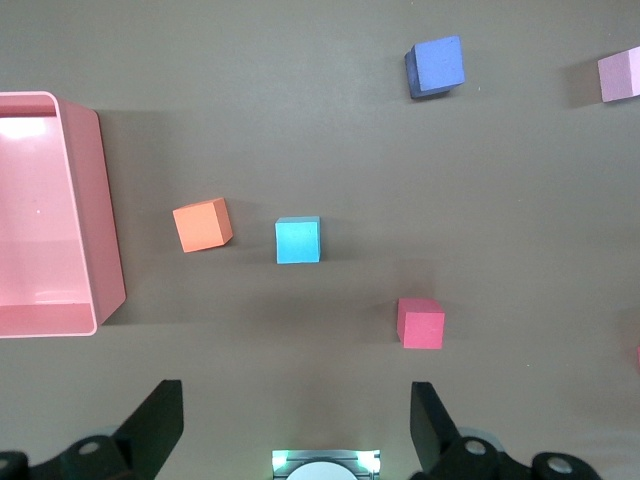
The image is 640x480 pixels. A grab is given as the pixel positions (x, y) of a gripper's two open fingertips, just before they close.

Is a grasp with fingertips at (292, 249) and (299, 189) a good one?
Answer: No

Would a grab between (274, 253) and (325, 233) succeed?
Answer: Yes

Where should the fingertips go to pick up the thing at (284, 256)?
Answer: [[272, 238], [325, 237]]

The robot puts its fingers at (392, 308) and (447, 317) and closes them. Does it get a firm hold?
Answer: Yes

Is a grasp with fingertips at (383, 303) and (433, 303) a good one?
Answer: No

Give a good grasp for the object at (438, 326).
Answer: [[396, 337], [445, 307]]

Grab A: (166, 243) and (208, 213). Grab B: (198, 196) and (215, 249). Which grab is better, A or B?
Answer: B

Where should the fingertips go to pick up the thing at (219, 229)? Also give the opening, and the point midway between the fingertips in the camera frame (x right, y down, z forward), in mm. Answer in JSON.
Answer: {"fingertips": [[198, 194], [211, 251]], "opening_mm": 86, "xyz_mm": [-174, -30, 570]}

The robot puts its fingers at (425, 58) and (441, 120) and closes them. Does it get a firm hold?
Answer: No

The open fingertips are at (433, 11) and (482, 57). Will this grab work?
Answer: No

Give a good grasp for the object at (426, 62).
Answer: [[407, 46], [458, 89]]

